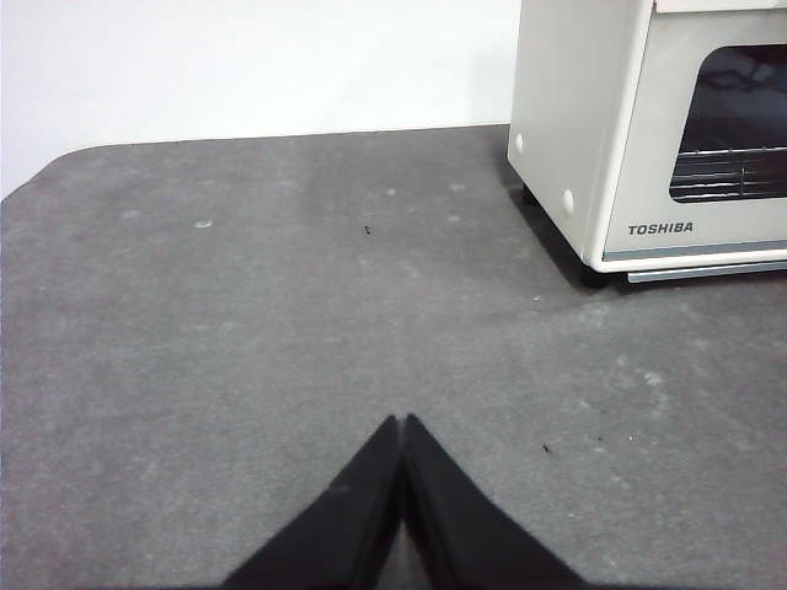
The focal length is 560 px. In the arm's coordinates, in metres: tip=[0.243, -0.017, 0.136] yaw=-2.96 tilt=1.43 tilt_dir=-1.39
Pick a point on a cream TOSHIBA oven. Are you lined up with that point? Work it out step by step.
Cream TOSHIBA oven: at (648, 141)
Going straight down, the gripper lands: below the image
Gap right in the image ~ 0.137 m
Gap up in the image ~ 0.222 m
Image right, in the arm's axes = (cos(yaw), sin(yaw)) = (cos(-2.96), sin(-2.96)) = (-0.984, -0.181)
Image up, in the arm's axes = (-sin(yaw), cos(yaw)) = (0.181, -0.984)
Move = gap right * image right + gap up * image up = 0.137 * (-0.984, -0.181) + 0.222 * (0.181, -0.984) = (-0.095, -0.243) m
Goal = tip + move = (0.243, -0.017) + (-0.095, -0.243) = (0.148, -0.260) m
Distance to move = sqrt((-0.095)**2 + (-0.243)**2) = 0.261 m
Lined up (within 0.02 m)? 0.261 >= 0.02, so no
